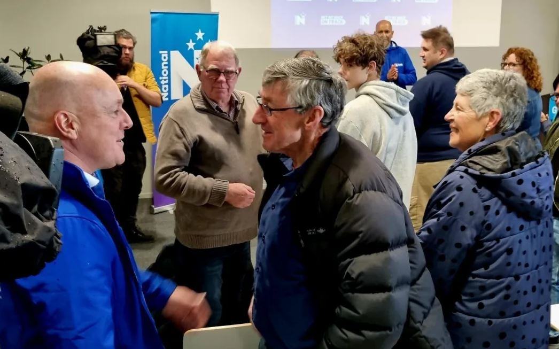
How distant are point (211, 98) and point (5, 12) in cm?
372

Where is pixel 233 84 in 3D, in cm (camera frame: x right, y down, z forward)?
(-20, -39, 197)

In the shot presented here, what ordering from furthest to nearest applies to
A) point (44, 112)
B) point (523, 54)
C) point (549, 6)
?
point (549, 6) > point (523, 54) > point (44, 112)

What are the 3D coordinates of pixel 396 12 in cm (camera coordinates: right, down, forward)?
(129, -178, 502)

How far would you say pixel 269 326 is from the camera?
3.98 feet

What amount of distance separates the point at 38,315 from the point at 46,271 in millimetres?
77

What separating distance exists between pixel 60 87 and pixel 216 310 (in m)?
1.32

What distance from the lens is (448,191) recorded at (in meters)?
1.32

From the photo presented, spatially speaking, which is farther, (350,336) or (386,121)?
(386,121)

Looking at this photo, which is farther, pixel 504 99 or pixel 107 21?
pixel 107 21

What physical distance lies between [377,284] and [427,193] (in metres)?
2.10

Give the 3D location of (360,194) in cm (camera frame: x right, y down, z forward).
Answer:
(18, 4, 103)

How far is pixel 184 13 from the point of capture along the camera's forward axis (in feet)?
13.8

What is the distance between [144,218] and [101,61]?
2.06m

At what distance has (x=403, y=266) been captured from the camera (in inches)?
40.9

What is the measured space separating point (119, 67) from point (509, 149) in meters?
3.23

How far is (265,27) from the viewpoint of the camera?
468cm

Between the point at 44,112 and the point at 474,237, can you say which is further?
the point at 474,237

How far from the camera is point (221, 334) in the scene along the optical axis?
1.46 m

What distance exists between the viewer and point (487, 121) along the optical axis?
1478 mm

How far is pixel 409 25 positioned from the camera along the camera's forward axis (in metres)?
5.10

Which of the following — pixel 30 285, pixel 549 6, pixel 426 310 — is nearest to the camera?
pixel 30 285

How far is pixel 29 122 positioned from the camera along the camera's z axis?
94 cm
